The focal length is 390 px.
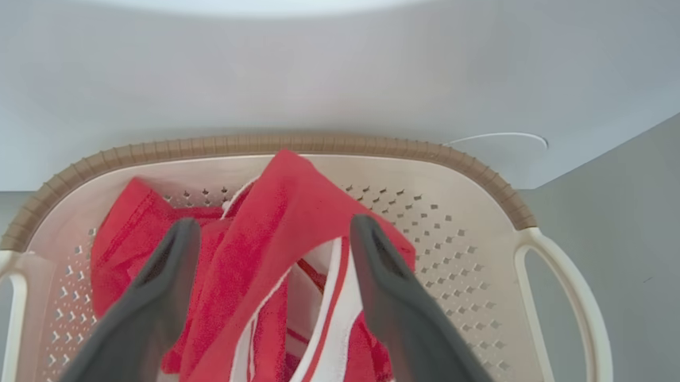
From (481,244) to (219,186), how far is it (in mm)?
148

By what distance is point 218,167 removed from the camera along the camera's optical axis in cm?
21.0

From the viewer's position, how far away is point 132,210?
197 millimetres

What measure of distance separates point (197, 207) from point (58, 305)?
0.085 m

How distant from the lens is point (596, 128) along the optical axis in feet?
0.871

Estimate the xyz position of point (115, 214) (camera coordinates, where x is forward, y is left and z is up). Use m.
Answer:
(0.196, 0.120, -0.014)

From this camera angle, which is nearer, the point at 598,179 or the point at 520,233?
the point at 520,233

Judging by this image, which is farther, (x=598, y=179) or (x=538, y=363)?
(x=598, y=179)

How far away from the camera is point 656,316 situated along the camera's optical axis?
1.352 feet

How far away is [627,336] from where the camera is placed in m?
0.395

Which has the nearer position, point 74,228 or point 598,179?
point 74,228

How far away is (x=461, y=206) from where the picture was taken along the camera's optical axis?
0.227 meters

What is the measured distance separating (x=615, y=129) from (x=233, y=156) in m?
0.247

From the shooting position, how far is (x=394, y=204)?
0.247 metres

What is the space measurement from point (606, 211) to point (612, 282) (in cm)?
7.3

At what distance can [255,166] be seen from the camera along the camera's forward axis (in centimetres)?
21.3

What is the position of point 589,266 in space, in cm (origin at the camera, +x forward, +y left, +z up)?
(40.9, -23.9, -7.2)

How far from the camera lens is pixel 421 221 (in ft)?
0.802

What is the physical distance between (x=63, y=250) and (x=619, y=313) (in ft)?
1.521

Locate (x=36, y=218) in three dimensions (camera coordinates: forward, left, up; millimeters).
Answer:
(174, 150, -15)

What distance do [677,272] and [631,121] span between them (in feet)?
0.883
